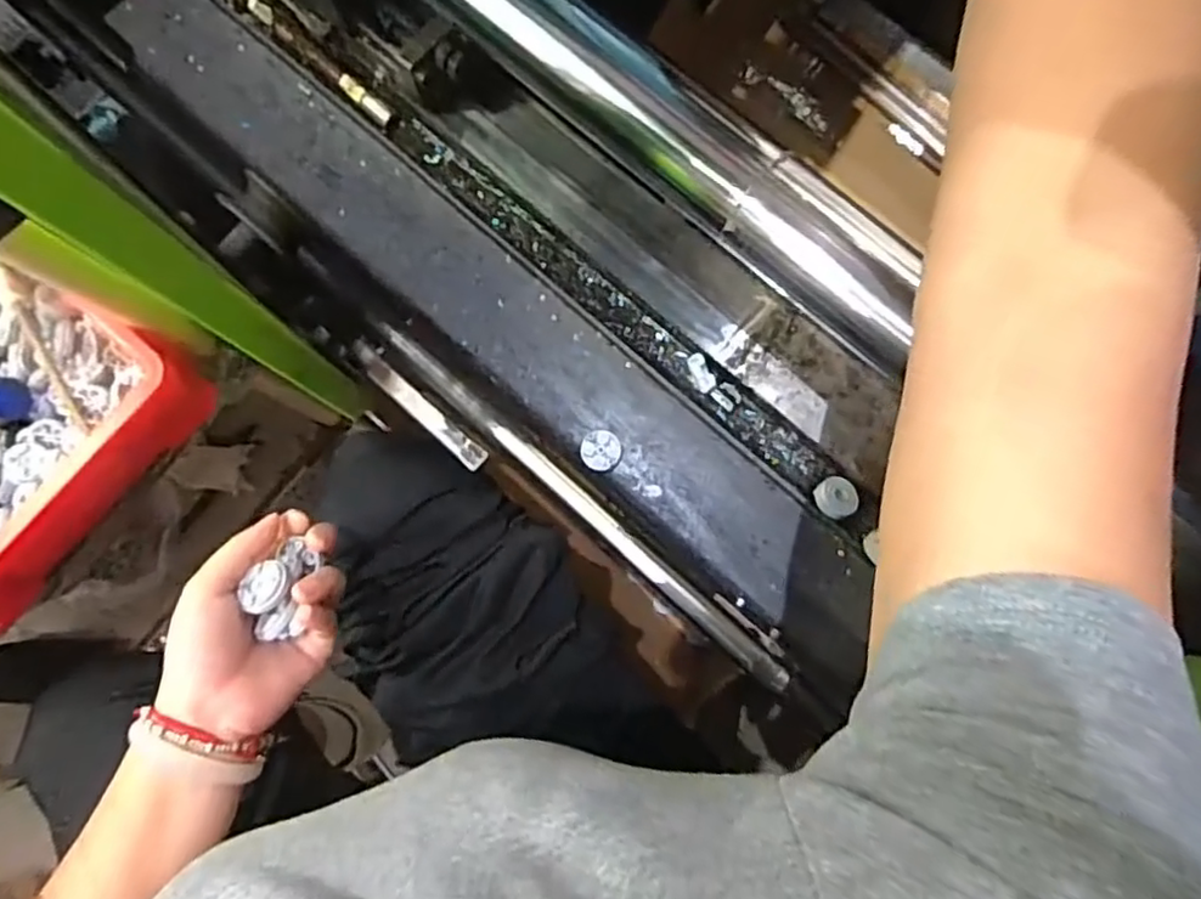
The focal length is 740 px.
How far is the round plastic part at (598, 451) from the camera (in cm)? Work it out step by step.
Opposite edges: (579, 451), (622, 451)
Physical size ~ 3.2 cm
Size in the image = 622 - 579 = 43 px
Depth = focal length * physical size / size in the image = 740 * 3.2 / 43 = 55.1 cm
